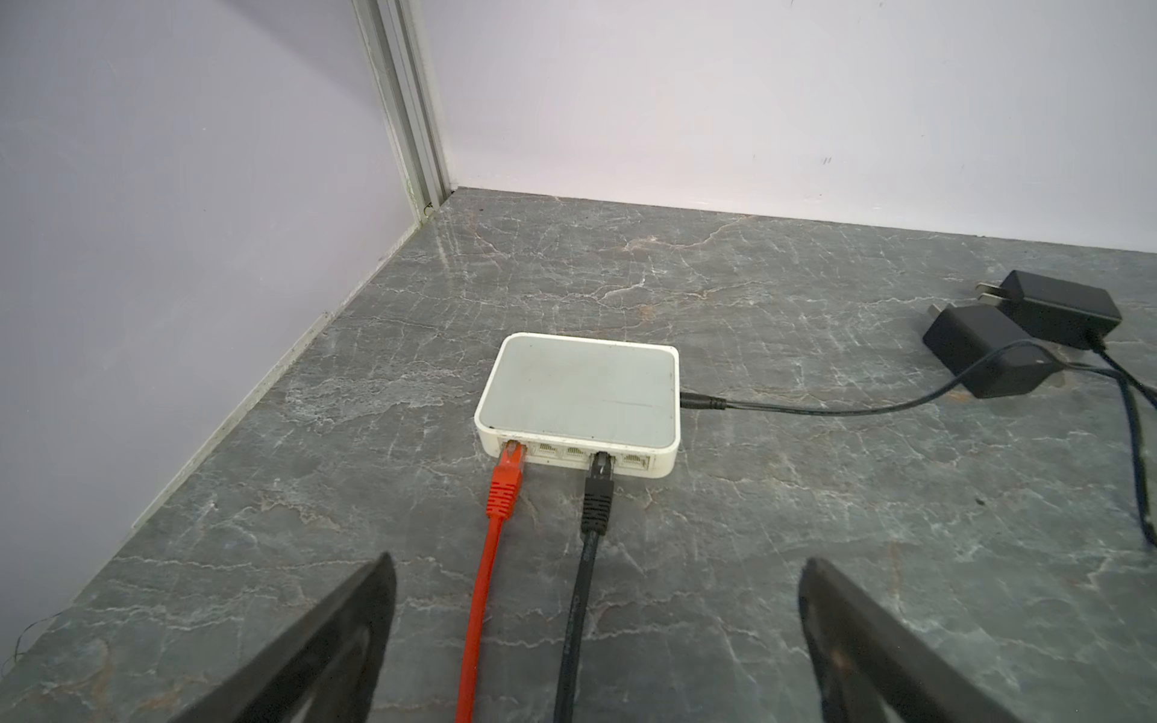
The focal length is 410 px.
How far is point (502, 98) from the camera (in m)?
0.396
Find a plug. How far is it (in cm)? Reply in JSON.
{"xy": [970, 329], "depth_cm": 24.0}
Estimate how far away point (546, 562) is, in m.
0.181
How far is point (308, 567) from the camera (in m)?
0.181
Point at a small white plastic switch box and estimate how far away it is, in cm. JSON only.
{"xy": [576, 397], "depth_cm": 21.5}
